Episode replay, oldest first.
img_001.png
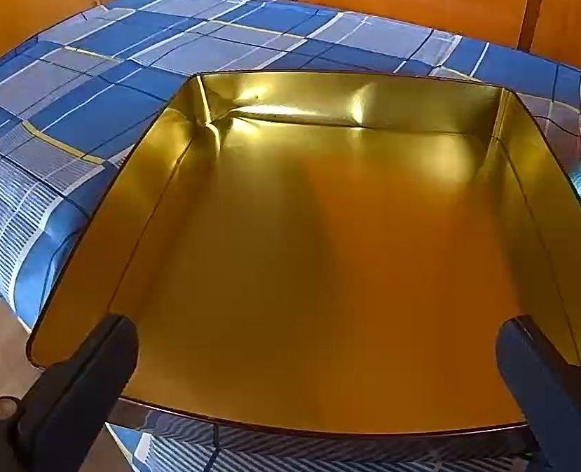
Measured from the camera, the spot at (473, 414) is 0.19 m away.
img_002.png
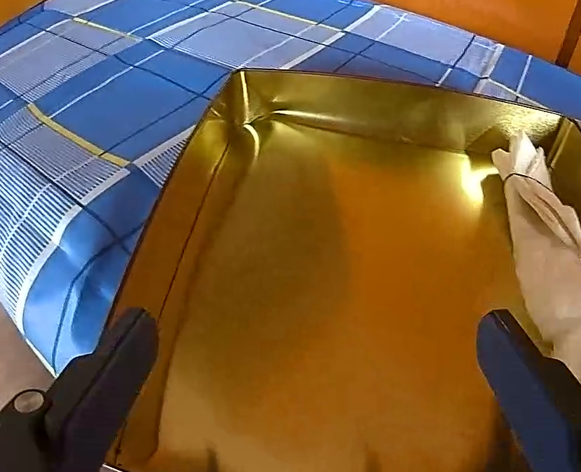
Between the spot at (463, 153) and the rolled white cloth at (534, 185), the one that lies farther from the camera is the spot at (463, 153).
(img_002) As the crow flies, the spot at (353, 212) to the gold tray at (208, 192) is 0.10 m.
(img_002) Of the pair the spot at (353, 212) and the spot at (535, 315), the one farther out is the spot at (353, 212).
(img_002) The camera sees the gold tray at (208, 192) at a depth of 0.28 m.
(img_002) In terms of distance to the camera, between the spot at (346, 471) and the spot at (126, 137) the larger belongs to the spot at (126, 137).
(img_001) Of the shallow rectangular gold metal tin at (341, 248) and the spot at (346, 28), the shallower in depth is the shallow rectangular gold metal tin at (341, 248).
